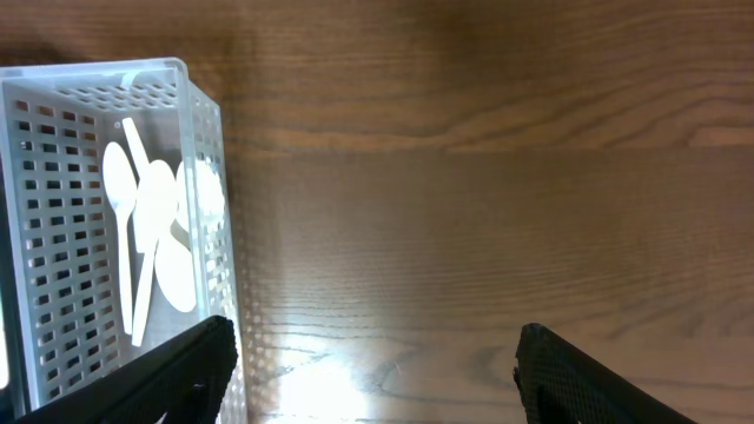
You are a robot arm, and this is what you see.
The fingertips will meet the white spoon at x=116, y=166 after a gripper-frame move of 219 mm to the left, 28 mm down and 233 mm forward.
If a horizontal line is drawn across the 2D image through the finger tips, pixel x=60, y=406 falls below it.
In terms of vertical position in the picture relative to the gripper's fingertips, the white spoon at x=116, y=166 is further up.
